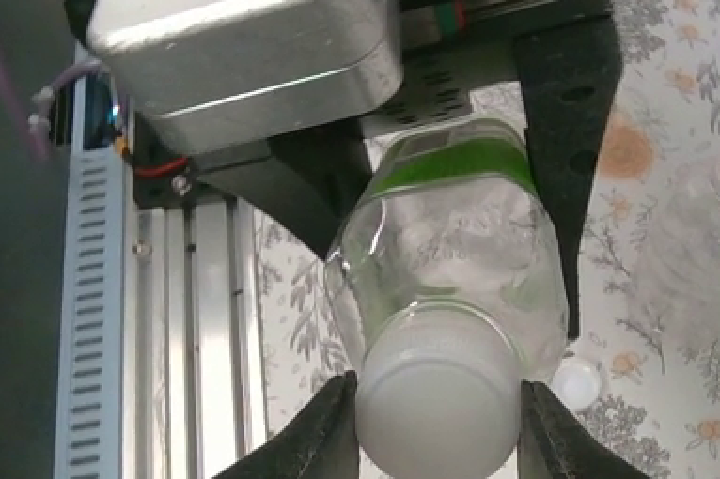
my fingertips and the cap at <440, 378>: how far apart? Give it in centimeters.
Approx. 1.7 cm
